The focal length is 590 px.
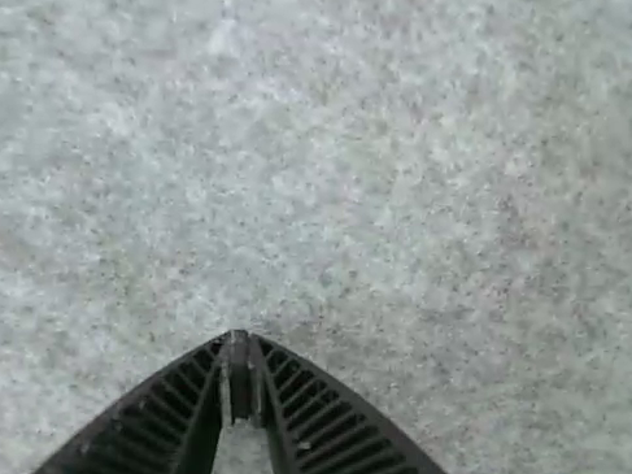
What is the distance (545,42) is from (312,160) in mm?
58

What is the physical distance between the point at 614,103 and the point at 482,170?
33mm

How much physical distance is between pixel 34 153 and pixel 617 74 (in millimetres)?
127

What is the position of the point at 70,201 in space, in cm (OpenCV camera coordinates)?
(-5.2, -0.7, 12.1)

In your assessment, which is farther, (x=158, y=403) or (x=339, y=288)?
(x=339, y=288)

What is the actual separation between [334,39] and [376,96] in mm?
15

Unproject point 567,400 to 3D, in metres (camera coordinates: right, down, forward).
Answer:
(0.055, 0.036, 0.134)

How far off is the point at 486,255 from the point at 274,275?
0.046m

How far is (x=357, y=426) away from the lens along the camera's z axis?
0.093m

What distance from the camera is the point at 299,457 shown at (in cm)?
8.9

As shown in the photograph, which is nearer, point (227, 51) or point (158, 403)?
point (158, 403)

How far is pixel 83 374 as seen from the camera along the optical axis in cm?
12.1

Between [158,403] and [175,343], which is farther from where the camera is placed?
[175,343]

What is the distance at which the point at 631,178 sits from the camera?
137 millimetres

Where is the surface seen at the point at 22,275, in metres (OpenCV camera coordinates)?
(-0.061, 0.008, 0.120)

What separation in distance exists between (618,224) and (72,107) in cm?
12.1

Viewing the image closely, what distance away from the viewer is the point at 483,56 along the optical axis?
133 mm

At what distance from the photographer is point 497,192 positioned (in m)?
0.133

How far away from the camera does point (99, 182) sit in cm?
12.2

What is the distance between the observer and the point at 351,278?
129mm

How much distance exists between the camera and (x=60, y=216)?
0.397 ft
